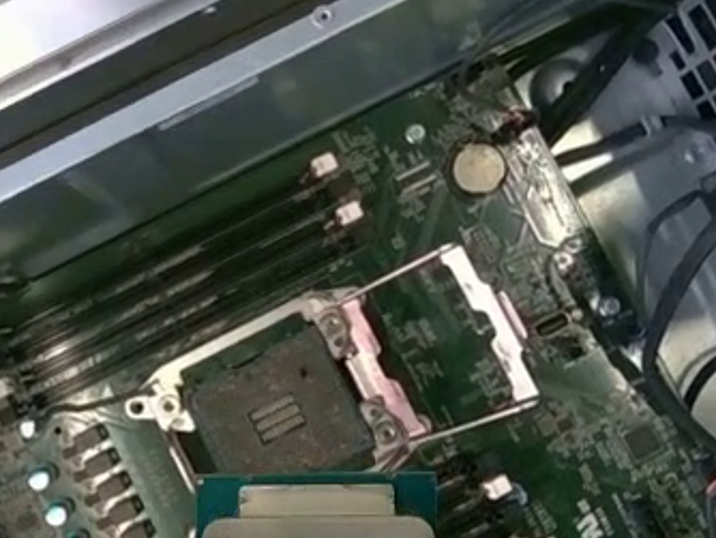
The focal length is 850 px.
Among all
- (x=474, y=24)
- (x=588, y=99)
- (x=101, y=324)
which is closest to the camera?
(x=474, y=24)

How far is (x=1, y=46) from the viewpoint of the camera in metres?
0.35

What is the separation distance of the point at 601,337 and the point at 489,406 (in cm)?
5.1

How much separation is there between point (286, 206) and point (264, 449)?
9.4 cm

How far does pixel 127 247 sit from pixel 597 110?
202 millimetres

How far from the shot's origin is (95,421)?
1.054 feet

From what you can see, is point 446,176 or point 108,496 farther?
point 446,176

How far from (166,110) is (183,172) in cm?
10.7

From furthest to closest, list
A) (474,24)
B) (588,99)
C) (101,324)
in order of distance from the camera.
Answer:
(588,99) → (101,324) → (474,24)

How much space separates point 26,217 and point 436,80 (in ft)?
0.56

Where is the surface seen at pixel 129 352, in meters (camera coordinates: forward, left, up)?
(0.324, 0.089, -0.032)

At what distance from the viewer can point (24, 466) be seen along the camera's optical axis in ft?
1.05

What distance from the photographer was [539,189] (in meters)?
0.34

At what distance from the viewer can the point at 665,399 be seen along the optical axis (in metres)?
0.33

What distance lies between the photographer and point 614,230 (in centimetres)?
35.9

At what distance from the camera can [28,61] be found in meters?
0.35

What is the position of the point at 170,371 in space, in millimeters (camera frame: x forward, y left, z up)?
(325, 73, -40)

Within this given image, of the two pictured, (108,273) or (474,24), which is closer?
(474,24)

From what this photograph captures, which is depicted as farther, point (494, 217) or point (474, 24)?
point (494, 217)

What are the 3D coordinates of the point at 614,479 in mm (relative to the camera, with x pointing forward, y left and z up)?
(339, -98, -81)

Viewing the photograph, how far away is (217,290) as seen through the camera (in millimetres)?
328

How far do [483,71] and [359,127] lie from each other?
54mm

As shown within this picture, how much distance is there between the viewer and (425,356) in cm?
33.5
